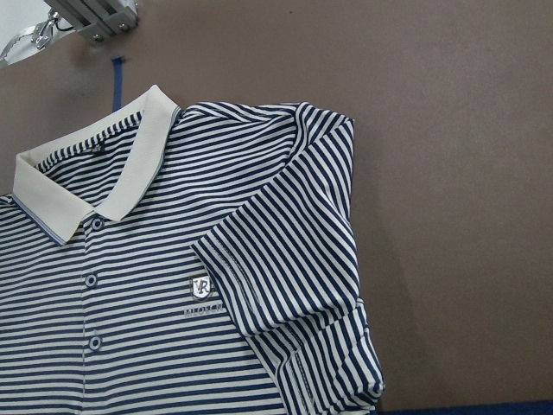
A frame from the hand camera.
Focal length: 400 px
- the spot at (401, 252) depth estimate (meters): 0.262
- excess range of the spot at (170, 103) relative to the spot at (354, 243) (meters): 0.103
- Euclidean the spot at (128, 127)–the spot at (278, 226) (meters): 0.184
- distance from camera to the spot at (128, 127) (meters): 0.371
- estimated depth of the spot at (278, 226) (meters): 0.289
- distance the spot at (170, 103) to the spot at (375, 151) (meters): 0.188
